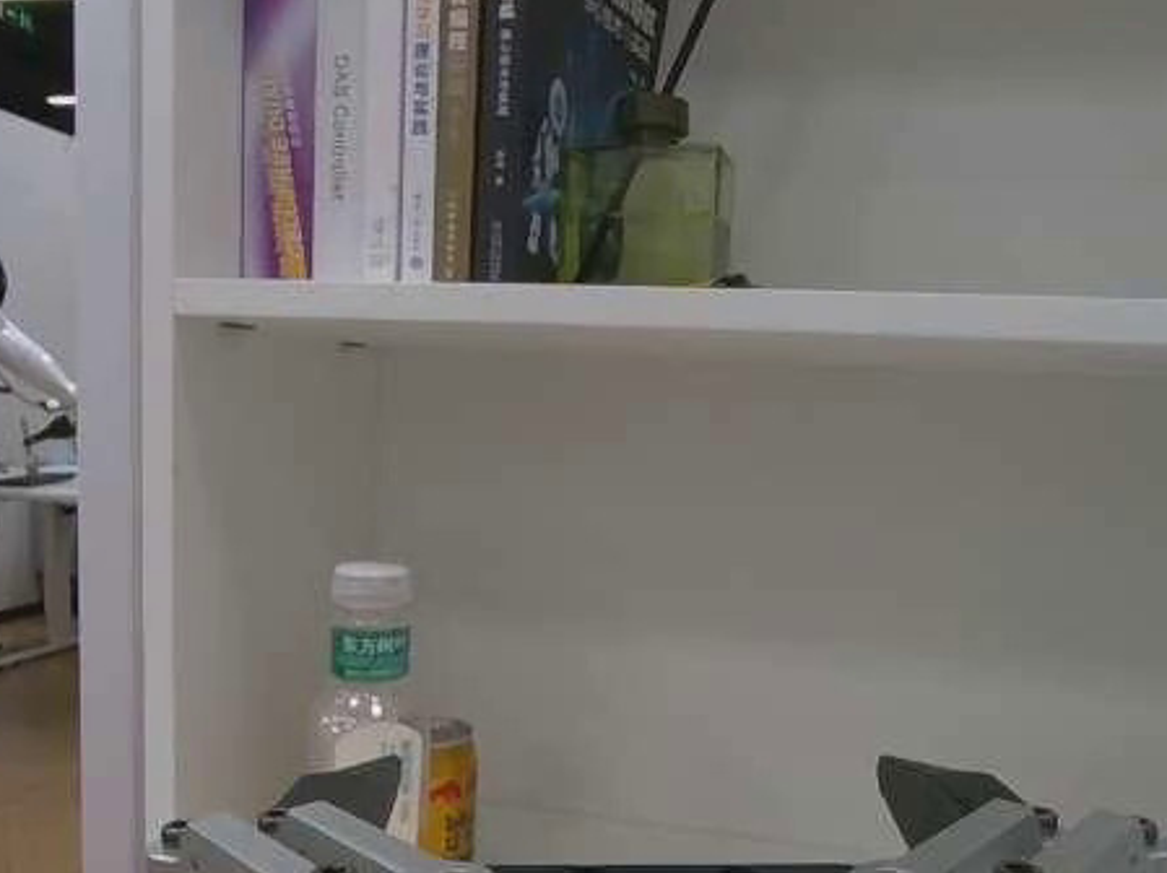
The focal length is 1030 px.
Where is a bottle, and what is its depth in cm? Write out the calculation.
Pixel: (651, 196)
Edges: (565, 185), (732, 191)
Size in pixels = √((732 - 565)² + (191 - 185)²) = 167 px
Physical size ≈ 9.2 cm
Distance = focal length · physical size / size in pixels = 1030 · 9.2 / 167 = 56.7 cm
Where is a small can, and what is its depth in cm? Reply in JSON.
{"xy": [448, 811], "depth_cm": 60.5}
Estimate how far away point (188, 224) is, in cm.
51.4
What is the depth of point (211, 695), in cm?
56.4
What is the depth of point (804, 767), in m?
0.700
